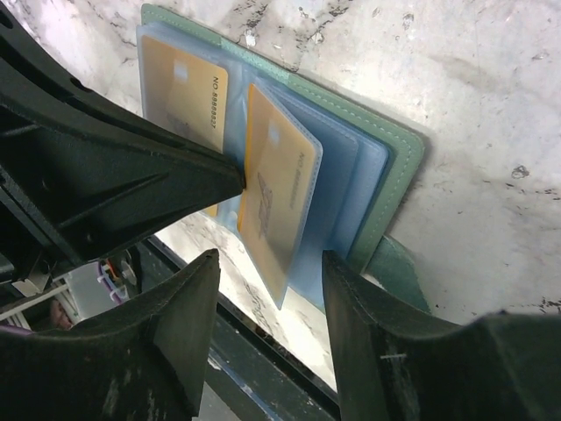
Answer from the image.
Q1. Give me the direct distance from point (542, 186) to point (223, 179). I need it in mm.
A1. 118 mm

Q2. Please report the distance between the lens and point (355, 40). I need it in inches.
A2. 4.5 in

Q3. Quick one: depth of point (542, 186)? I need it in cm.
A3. 9.4 cm

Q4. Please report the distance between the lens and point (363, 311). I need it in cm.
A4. 8.1 cm

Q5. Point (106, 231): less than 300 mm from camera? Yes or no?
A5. Yes

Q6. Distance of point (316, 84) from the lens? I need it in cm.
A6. 13.0 cm

